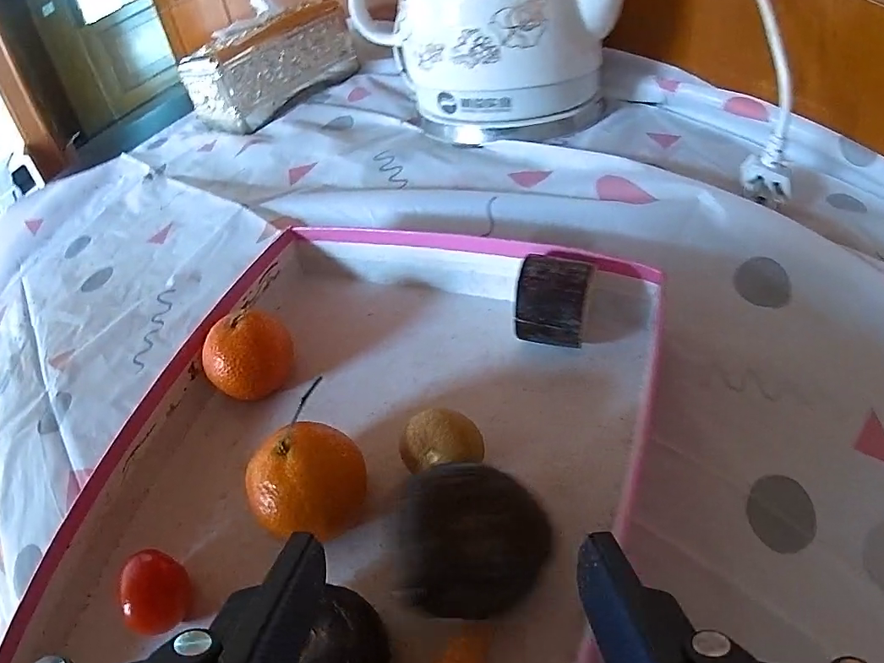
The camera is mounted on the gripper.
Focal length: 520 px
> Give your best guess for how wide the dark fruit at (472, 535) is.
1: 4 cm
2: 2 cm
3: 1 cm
1
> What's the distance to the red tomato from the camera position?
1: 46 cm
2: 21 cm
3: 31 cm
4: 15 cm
4
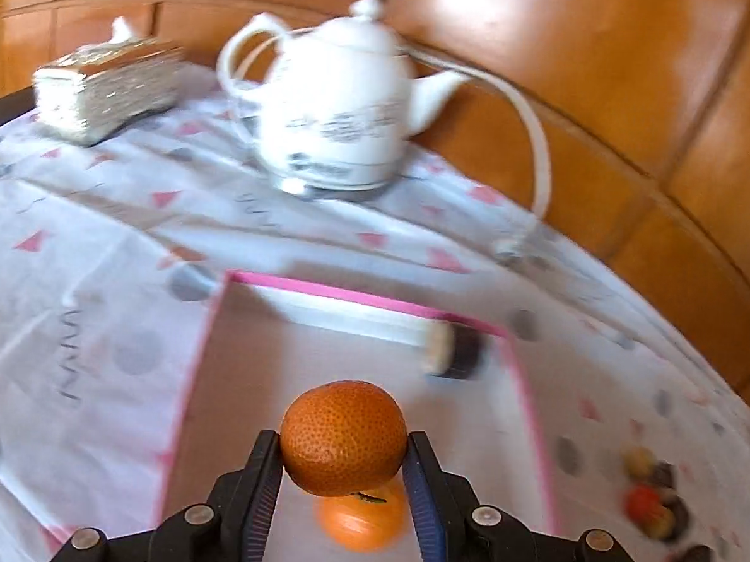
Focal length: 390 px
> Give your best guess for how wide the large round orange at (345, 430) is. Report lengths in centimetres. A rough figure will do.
4 cm.
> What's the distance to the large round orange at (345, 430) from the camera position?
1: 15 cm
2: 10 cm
2
